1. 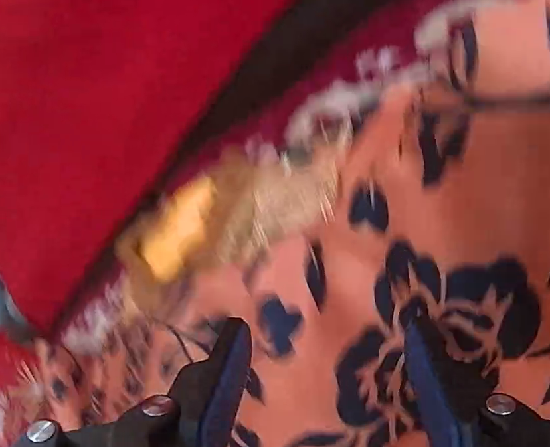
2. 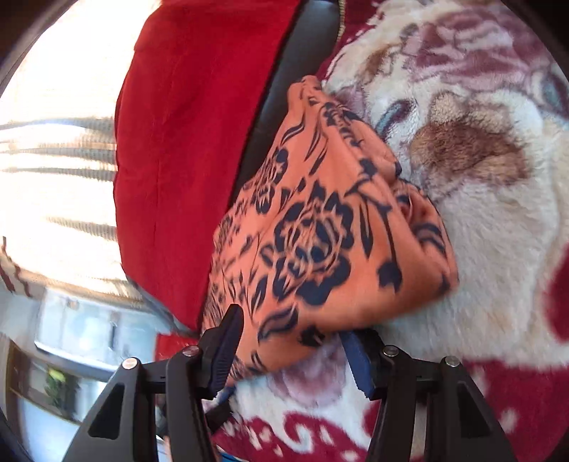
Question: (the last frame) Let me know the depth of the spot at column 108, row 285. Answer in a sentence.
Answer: The camera is 108.1 centimetres from the spot at column 108, row 285.

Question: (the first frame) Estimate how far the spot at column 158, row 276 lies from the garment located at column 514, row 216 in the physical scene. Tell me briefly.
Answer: Looks like 23.7 centimetres.

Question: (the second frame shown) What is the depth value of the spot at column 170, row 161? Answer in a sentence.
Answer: It's about 45.3 centimetres away.

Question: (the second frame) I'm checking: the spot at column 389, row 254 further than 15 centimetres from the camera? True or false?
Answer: false

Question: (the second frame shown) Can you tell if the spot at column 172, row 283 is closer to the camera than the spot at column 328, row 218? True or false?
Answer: false

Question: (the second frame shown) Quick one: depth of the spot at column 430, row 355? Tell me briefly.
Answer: Estimated at 6.9 centimetres.

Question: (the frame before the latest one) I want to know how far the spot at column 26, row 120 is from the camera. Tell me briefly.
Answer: Looks like 48.8 centimetres.

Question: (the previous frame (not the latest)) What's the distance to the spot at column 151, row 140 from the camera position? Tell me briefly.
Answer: 41.7 centimetres, roughly.

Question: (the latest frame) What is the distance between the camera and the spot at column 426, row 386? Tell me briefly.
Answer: Maybe 5.4 centimetres.

